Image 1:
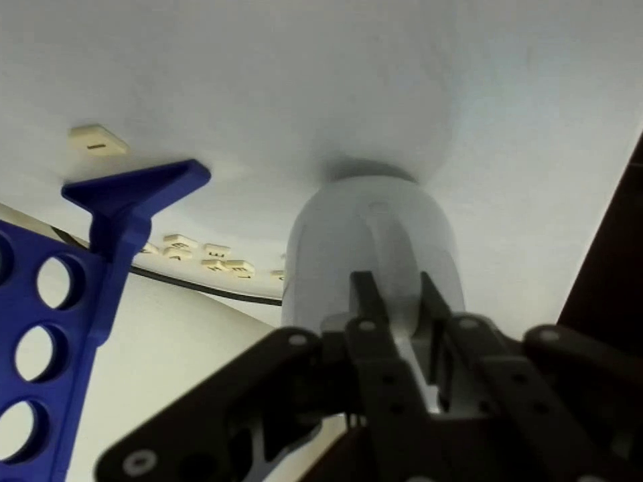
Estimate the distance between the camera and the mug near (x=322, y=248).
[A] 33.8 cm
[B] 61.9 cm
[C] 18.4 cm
[C] 18.4 cm
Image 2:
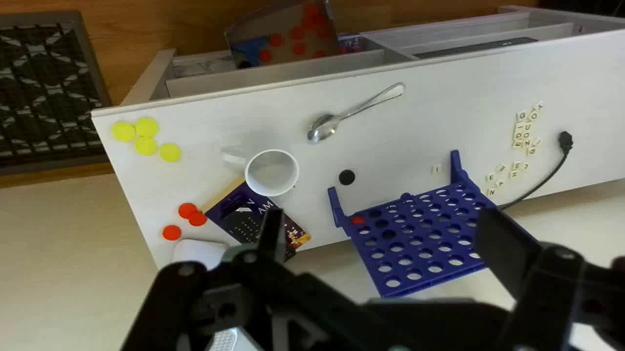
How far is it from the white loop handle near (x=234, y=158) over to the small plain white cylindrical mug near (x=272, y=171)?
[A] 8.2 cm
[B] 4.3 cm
[A] 8.2 cm
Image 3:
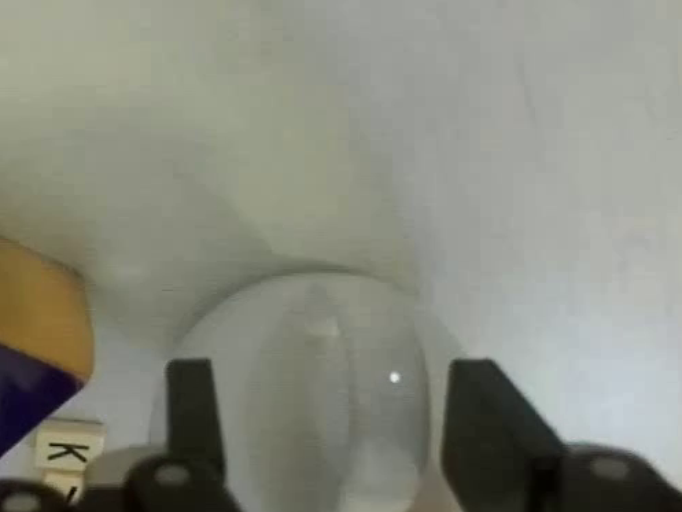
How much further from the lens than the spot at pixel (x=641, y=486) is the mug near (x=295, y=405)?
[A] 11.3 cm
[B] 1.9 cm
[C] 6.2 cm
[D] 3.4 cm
[C] 6.2 cm
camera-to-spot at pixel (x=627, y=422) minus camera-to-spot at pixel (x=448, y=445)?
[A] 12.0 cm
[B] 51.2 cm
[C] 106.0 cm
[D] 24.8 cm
[A] 12.0 cm
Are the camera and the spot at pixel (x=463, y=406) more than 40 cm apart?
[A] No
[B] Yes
[A] No
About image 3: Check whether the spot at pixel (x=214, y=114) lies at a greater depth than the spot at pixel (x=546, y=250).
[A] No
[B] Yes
[A] No
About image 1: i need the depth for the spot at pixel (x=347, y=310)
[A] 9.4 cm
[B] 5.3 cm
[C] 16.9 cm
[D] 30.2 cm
[C] 16.9 cm
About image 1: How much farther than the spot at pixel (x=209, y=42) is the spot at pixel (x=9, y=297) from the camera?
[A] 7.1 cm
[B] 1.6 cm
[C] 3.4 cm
[C] 3.4 cm
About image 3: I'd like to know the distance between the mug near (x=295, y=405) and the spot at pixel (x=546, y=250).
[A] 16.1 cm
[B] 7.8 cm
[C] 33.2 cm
[B] 7.8 cm
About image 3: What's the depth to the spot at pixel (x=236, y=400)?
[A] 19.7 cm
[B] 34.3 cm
[A] 19.7 cm
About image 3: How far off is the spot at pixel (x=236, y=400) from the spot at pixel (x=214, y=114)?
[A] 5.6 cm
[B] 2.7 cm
[A] 5.6 cm
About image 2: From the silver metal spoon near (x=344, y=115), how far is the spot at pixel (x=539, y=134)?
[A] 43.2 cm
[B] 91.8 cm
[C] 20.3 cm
[A] 43.2 cm
